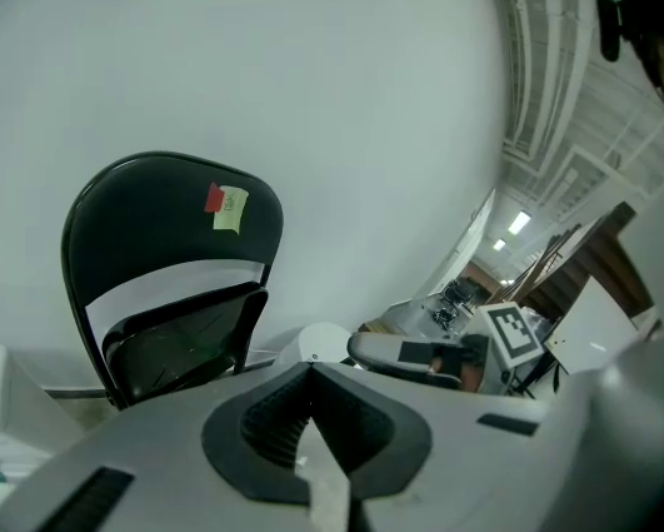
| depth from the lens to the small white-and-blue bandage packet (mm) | Small white-and-blue bandage packet not found. |
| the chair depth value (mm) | 222 |
